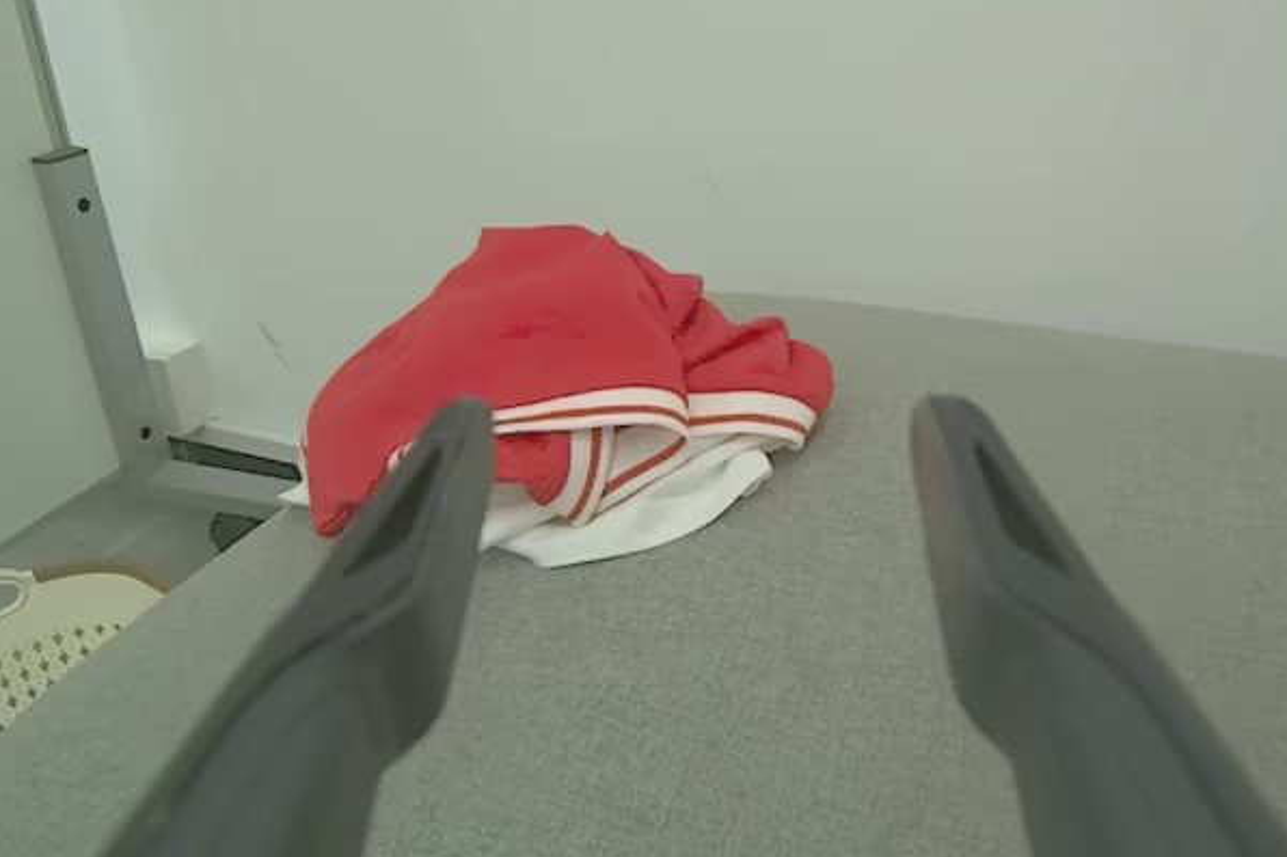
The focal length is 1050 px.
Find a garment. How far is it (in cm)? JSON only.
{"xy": [635, 385], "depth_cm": 38.1}
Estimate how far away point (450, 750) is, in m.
0.309
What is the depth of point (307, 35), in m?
0.867
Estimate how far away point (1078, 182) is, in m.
0.679
